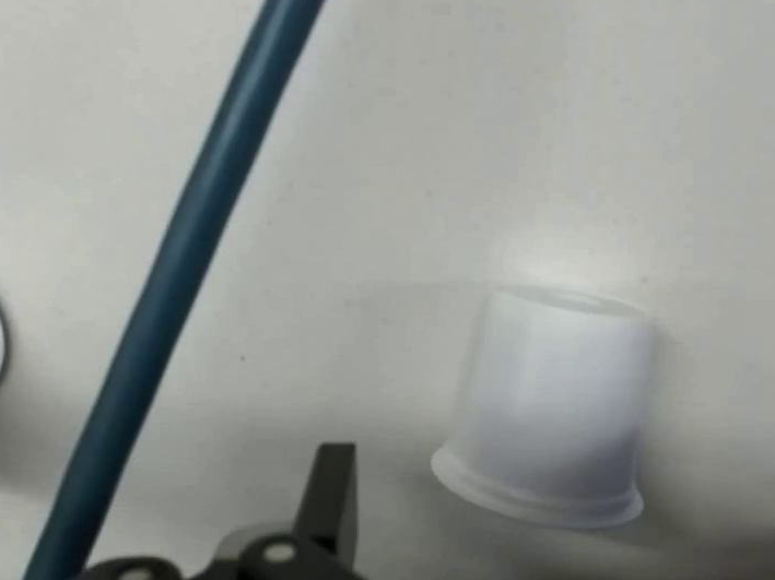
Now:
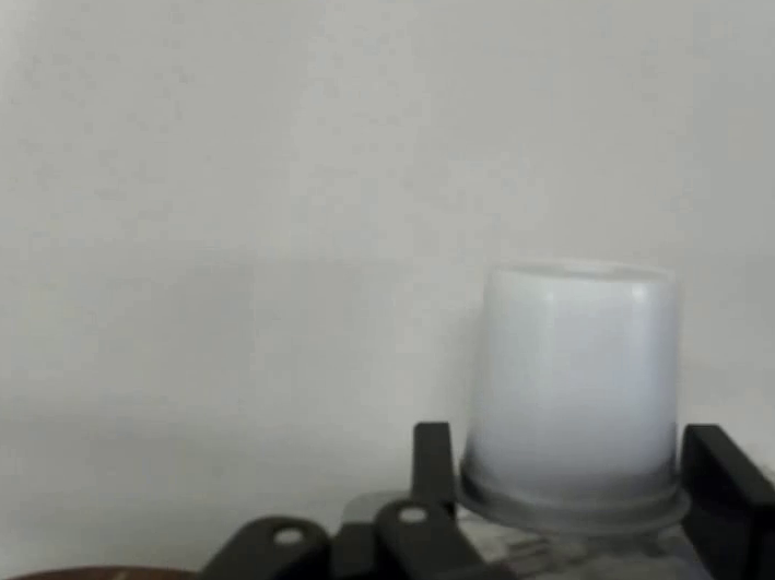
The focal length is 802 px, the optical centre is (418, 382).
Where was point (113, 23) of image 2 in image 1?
[368, 146]
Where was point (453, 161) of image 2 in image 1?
[699, 254]
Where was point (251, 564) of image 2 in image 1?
on the gripper
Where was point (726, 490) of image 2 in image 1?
on the gripper
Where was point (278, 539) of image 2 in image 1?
on the gripper
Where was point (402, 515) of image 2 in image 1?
on the gripper
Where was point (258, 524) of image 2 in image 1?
on the gripper
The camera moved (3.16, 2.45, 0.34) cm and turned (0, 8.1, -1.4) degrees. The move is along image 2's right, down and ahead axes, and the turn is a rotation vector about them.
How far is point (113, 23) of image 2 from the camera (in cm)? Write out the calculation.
Same point in image 1: (368, 146)
Lens distortion: small
Corrected for the turn = (368, 146) rotated by (0, -8.1, 1.4) degrees = (258, 139)
Disparity in x = 258 − 113 = 145 px
Pixels from centre = 258 − 418 = -160 px
Depth = (focal length × move right − pixels from centre × move ahead) / disparity = (802 × 3.16 − (-160) × 0.34) / 145 = (2534.32 − (-54.4)) / 145 = 2588.72 / 145 = 17.9 cm
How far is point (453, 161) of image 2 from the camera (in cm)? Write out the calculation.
Same point in image 1: (699, 254)
Lens distortion: small
Corrected for the turn = (699, 254) rotated by (0, -8.1, 1.4) degrees = (580, 264)
Disparity in x = 580 − 453 = 127 px
Pixels from centre = 580 − 418 = 162 px
Depth = (focal length × move right − pixels from centre × move ahead) / disparity = (802 × 3.16 − 162 × 0.34) / 127 = (2534.32 − 55.08) / 127 = 2479.24 / 127 = 19.5 cm
